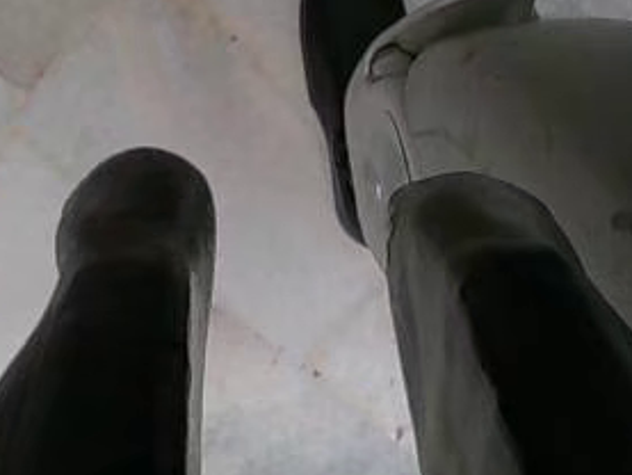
* **depth diff the spot at pixel column 361, row 460 - the spot at pixel column 489, row 295:** 0.599 m
* **depth of the spot at pixel column 80, row 35:** 0.585 m
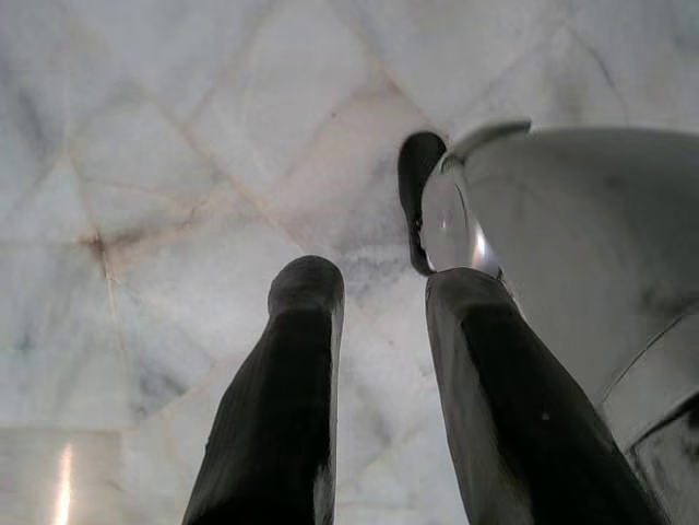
* **depth of the spot at pixel column 173, row 152:** 0.597 m
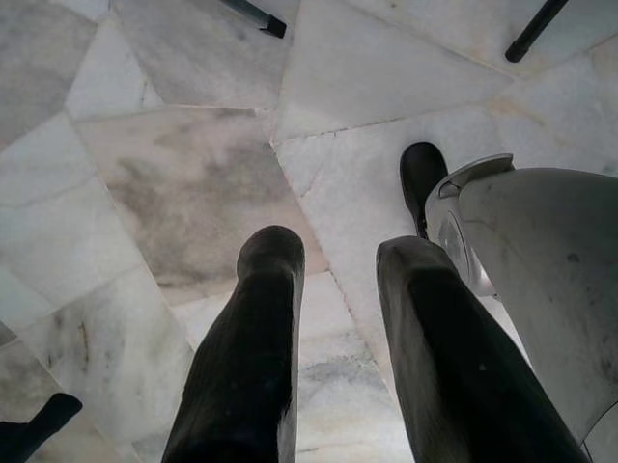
* **depth of the spot at pixel column 455, row 78:** 0.571 m
